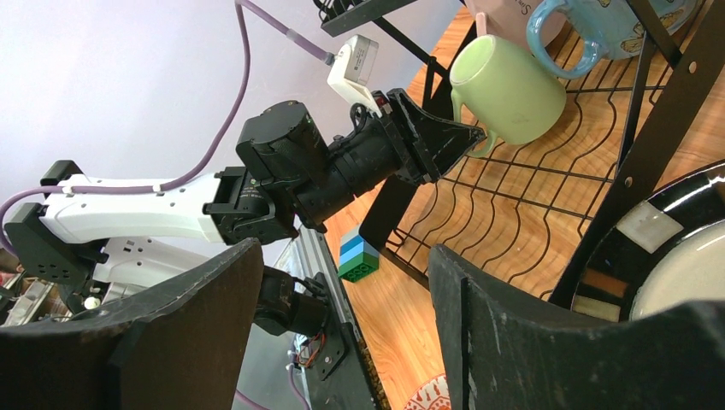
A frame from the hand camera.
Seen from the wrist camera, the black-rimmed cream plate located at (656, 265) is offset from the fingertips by 20 cm to the right.
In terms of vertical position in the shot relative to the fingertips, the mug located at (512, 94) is further up.
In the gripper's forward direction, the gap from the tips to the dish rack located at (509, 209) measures 18 cm.
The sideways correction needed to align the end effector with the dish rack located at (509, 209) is 18 cm to the right.
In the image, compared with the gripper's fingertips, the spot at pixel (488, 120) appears higher.
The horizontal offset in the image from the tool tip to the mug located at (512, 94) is 16 cm to the right.
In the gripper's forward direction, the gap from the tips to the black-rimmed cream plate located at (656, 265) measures 4 cm.
